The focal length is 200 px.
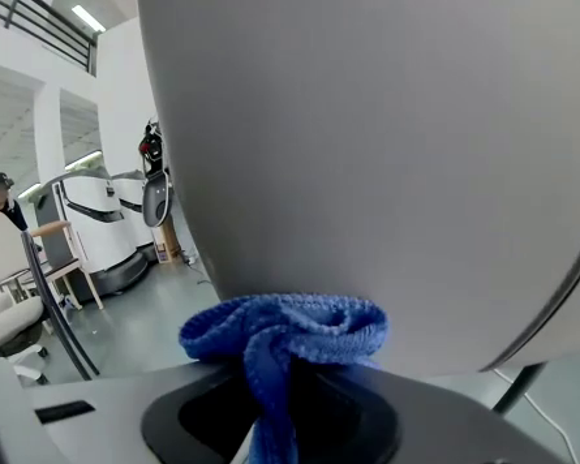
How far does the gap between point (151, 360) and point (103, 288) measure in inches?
36.73

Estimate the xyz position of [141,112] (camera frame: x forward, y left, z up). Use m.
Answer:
(1.890, 1.777, 1.520)

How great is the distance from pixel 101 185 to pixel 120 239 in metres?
0.464

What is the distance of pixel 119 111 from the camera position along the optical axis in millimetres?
1841

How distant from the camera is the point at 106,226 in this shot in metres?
1.174

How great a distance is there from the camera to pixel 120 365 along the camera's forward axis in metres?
0.595

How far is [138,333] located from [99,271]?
738 millimetres

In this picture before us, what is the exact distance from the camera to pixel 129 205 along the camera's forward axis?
1.639 metres

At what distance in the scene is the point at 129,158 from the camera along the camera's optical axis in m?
1.984

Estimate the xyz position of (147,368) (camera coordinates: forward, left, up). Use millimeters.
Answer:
(609, 616, -577)

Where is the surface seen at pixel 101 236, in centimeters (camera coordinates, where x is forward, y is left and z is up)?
(113.3, 142.5, 0.6)

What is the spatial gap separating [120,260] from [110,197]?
53.9 centimetres

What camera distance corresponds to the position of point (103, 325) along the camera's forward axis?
85.3cm

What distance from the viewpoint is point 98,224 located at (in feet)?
3.670

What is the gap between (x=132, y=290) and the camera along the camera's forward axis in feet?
4.148

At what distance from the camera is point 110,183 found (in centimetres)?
132.2

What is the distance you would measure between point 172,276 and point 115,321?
59.6 centimetres
